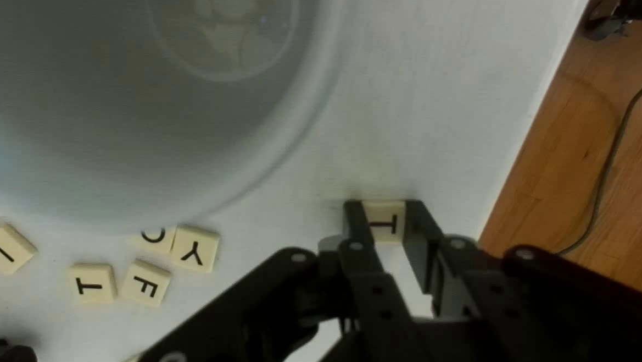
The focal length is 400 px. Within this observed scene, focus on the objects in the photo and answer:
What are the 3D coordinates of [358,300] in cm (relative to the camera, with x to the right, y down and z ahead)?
(0.9, 2.8, 9.4)

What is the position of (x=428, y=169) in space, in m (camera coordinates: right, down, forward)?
(0.044, -0.005, 0.165)

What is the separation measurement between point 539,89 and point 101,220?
0.500 feet

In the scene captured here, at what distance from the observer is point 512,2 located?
0.143 meters

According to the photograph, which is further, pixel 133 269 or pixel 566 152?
pixel 566 152

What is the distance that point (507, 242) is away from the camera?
866mm

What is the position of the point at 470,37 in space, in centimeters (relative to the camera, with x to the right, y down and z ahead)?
(5.4, -5.2, 14.7)

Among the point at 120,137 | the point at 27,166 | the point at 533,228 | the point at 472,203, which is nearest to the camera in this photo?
the point at 27,166

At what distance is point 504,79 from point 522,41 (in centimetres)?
1.4

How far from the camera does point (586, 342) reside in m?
0.106

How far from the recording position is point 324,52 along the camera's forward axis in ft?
0.192

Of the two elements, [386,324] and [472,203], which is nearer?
[386,324]

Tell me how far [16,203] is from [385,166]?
12.6cm

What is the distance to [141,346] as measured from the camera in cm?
20.1

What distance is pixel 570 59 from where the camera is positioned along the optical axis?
72.8 cm

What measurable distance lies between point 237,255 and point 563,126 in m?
0.783

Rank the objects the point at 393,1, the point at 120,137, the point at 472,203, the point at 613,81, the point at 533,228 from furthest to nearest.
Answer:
the point at 533,228 > the point at 613,81 > the point at 472,203 > the point at 393,1 > the point at 120,137

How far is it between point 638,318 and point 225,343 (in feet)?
0.311

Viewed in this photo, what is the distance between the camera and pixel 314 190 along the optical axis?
0.556ft

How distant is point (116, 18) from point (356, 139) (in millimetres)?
94

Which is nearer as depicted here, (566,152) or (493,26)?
(493,26)

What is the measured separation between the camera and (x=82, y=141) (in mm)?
83

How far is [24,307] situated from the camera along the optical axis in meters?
0.195
